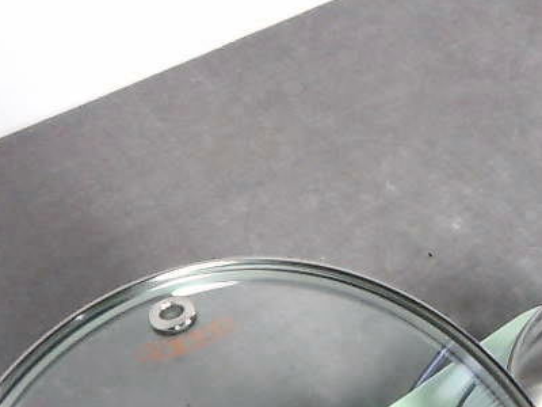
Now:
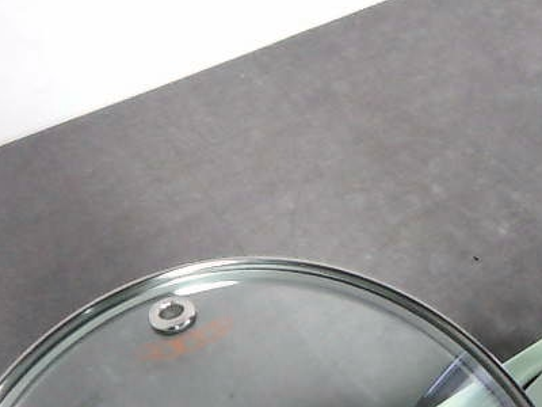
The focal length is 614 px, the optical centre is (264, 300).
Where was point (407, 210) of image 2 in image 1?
[361, 210]
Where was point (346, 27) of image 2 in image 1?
[296, 27]
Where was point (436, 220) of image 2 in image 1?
[391, 218]
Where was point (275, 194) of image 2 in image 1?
[228, 199]
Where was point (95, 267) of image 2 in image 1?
[45, 281]
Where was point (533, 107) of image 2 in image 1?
[484, 101]
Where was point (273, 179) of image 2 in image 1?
[225, 184]
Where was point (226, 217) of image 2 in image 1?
[179, 224]
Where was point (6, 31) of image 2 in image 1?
out of view
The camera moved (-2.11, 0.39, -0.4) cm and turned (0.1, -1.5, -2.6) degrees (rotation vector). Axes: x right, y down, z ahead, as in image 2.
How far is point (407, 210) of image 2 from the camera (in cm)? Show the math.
Match in image 1: (361, 210)
Lens distortion: small
Without the rotation = (361, 210) rotated by (-0.1, 1.5, 2.6) degrees = (382, 216)
Disparity in x = 382 - 407 = -25 px
Pixels from centre = 382 - 264 = 118 px
Depth = (focal length * move right - pixels from centre * move ahead) / disparity = (614 * (-2.11) - 118 * (-0.4)) / (-25) = (-1295.54 - (-47.2)) / (-25) = -1248.34 / (-25) = 49.9 cm
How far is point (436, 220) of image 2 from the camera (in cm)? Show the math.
Match in image 1: (391, 218)
Lens distortion: small
Without the rotation = (391, 218) rotated by (-0.1, 1.5, 2.6) degrees = (411, 225)
Disparity in x = 411 - 436 = -25 px
Pixels from centre = 411 - 264 = 147 px
Depth = (focal length * move right - pixels from centre * move ahead) / disparity = (614 * (-2.11) - 147 * (-0.4)) / (-25) = (-1295.54 - (-58.8)) / (-25) = -1236.74 / (-25) = 49.5 cm
